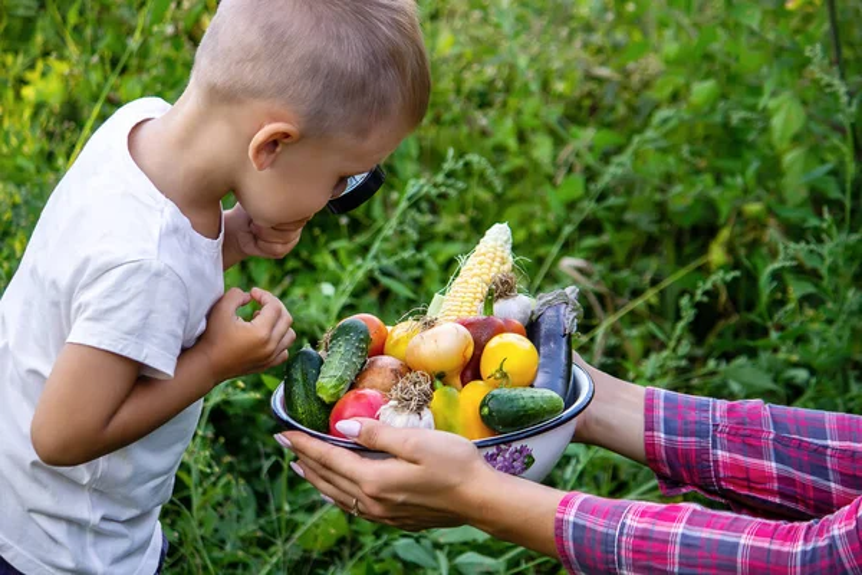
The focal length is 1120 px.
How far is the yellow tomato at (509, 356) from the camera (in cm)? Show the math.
Edge pixels: (480, 360), (539, 360)
Actual size ≈ 9.8 cm
Apparent size = 539 - 480 = 59 px
Distance from the camera = focal length × actual size / apparent size = 1120 × 9.8 / 59 = 186.0 cm
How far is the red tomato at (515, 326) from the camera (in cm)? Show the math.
Edge pixels: (501, 319), (526, 335)
Actual size ≈ 5.3 cm
Apparent size = √((526 - 501)² + (335 - 319)²) = 30 px
Distance from the camera = focal length × actual size / apparent size = 1120 × 5.3 / 30 = 197.9 cm
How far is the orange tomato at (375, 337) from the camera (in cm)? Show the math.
Edge pixels: (360, 313), (383, 353)
Actual size ≈ 8.3 cm
Apparent size = √((383 - 360)² + (353 - 313)²) = 46 px
Distance from the camera = focal length × actual size / apparent size = 1120 × 8.3 / 46 = 202.1 cm
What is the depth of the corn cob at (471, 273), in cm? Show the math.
Edge pixels: (506, 222), (438, 321)
Actual size ≈ 23.3 cm
Apparent size = √((506 - 438)² + (321 - 222)²) = 120 px
Distance from the camera = focal length × actual size / apparent size = 1120 × 23.3 / 120 = 217.5 cm
